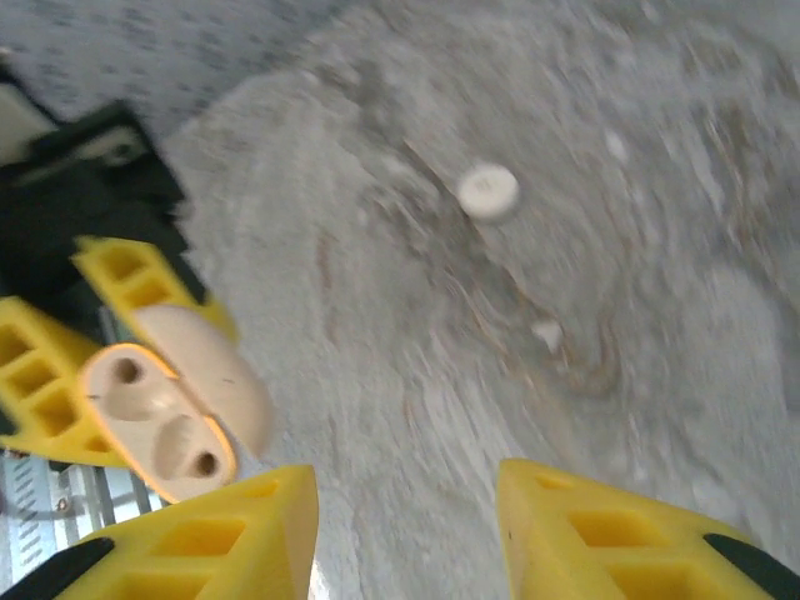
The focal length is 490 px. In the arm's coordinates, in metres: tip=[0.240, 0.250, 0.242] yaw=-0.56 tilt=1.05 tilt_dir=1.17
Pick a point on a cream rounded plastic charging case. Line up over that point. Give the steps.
Cream rounded plastic charging case: pixel (159, 400)
Spot straight below the gripper: (516, 573)
Gap right in the picture: about -0.077 m
Gap up in the picture: about 0.032 m
Picture right, in the arm's axes = (cos(yaw), sin(yaw)) = (cos(-0.56), sin(-0.56)) = (0.847, -0.531)
Picture up, in the arm's axes = (-sin(yaw), cos(yaw)) = (0.531, 0.847)
Move = gap right * picture right + gap up * picture up = -0.077 * (0.847, -0.531) + 0.032 * (0.531, 0.847) = (-0.048, 0.068) m
Goal = tip + move = (0.240, 0.250) + (-0.048, 0.068) = (0.192, 0.318) m
Length of the move = sqrt((-0.048)^2 + 0.068^2) = 0.083 m
Lined up already (within 0.02 m)? 0.083 >= 0.02, so no
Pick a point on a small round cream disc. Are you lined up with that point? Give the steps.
Small round cream disc: pixel (490, 186)
Spot straight below the gripper: (516, 573)
Gap right in the picture: about 0.021 m, ignoring height (the point only appears left of the landing spot because of the viewpoint)
Gap up in the picture: about 0.273 m
Picture right, in the arm's axes = (cos(yaw), sin(yaw)) = (cos(-0.56), sin(-0.56)) = (0.847, -0.531)
Picture up, in the arm's axes = (-sin(yaw), cos(yaw)) = (0.531, 0.847)
Move = gap right * picture right + gap up * picture up = 0.021 * (0.847, -0.531) + 0.273 * (0.531, 0.847) = (0.163, 0.220) m
Goal = tip + move = (0.240, 0.250) + (0.163, 0.220) = (0.403, 0.470) m
Length of the move = sqrt(0.163^2 + 0.220^2) = 0.274 m
Lined up (within 0.02 m)? 0.274 >= 0.02, so no
